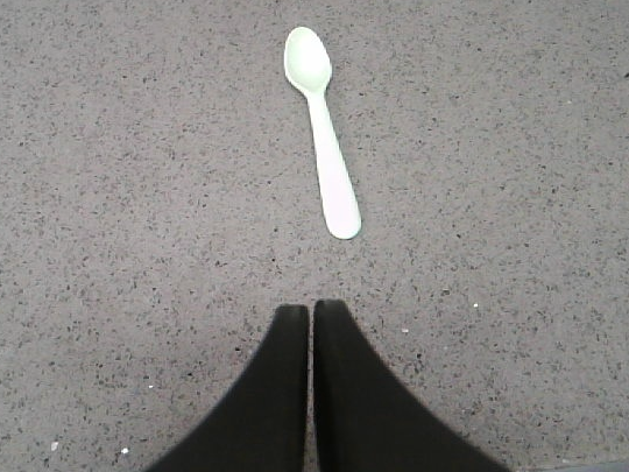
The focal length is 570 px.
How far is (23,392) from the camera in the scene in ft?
1.027

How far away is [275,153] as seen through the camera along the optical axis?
1.229 feet

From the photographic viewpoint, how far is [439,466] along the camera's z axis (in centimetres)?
6.7

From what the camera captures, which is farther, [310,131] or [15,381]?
[310,131]

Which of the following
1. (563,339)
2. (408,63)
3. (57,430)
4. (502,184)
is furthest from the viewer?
(408,63)

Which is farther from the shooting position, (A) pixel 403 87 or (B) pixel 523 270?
(A) pixel 403 87

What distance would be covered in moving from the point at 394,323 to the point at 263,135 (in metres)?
0.148

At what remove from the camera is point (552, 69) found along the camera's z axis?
41.2 centimetres

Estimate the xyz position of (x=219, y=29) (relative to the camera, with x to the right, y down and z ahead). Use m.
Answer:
(-0.069, -0.150, 0.409)

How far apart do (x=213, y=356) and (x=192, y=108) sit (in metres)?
0.165

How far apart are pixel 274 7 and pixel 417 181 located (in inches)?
6.80

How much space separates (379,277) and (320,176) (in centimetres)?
7.3

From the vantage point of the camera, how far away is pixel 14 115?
374 millimetres

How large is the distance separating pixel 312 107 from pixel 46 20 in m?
0.206

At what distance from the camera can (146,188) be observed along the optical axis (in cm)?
36.0

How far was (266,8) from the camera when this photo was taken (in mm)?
419

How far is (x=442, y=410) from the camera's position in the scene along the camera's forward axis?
32.3cm

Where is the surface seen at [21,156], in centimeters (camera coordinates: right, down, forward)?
(-18.6, -5.1, 36.3)

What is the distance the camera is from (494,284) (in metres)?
0.350

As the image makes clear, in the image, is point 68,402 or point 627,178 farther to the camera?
point 627,178

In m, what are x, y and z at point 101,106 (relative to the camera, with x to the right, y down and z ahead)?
(-0.142, -0.087, 0.380)

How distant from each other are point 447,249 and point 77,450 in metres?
0.233

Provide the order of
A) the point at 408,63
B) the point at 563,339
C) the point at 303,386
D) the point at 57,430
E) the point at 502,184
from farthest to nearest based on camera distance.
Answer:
the point at 408,63, the point at 502,184, the point at 563,339, the point at 57,430, the point at 303,386
